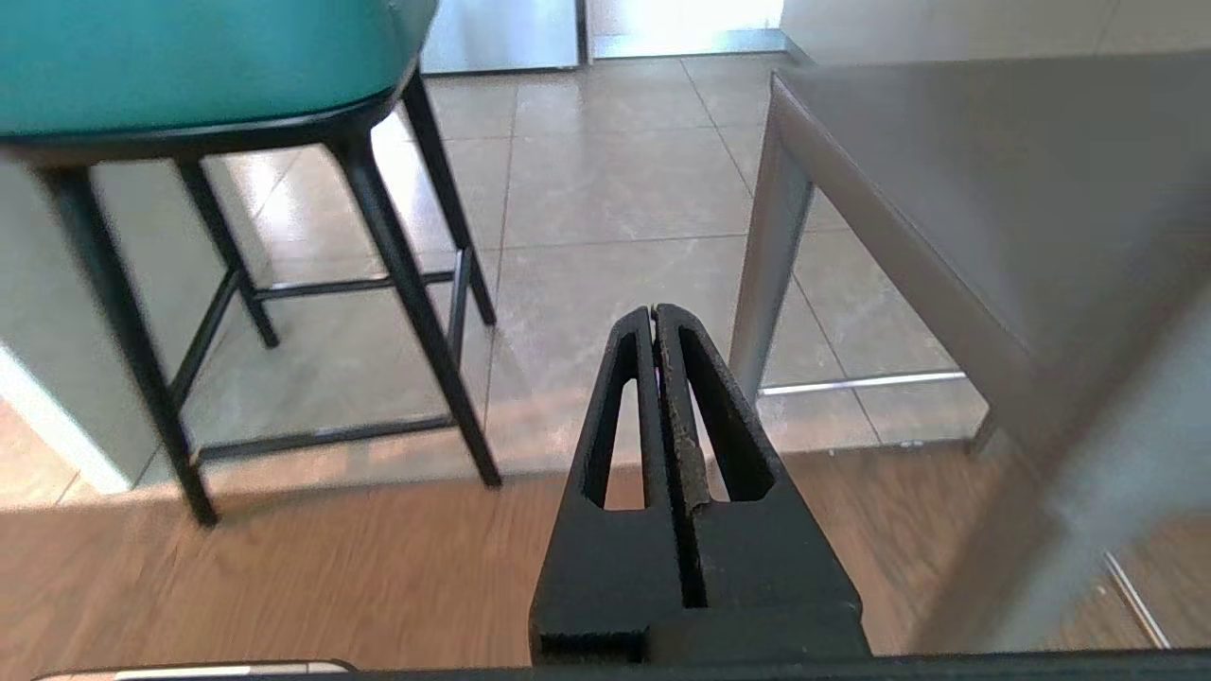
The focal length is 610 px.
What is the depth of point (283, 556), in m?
0.813
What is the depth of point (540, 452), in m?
0.939
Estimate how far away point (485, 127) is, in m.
1.863
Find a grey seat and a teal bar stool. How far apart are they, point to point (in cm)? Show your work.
Grey seat: at (1010, 173), depth ≈ 38.3 cm
Teal bar stool: at (140, 78), depth ≈ 45.9 cm
Offset across the image ≈ 61.9 cm
Depth offset = 45.9 - 38.3 = 7.6 cm
Straight-line distance = √(offset across the image² + depth offset²) = √(61.9² + 7.6²) = 62.4 cm
